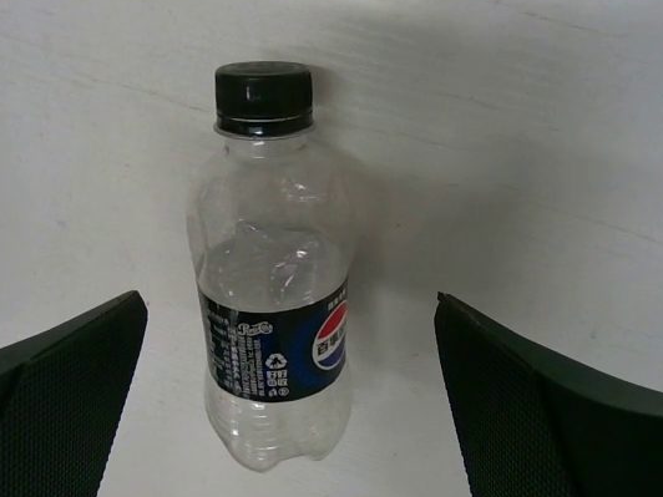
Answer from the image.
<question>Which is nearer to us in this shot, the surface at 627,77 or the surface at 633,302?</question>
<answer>surface at 627,77</answer>
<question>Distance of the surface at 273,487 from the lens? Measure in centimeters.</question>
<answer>30.7</answer>
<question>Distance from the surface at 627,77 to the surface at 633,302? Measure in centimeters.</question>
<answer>8.5</answer>
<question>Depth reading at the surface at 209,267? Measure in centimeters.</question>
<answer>15.4</answer>
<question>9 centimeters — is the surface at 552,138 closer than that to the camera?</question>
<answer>No</answer>
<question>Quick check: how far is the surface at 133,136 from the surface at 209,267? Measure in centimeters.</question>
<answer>8.2</answer>
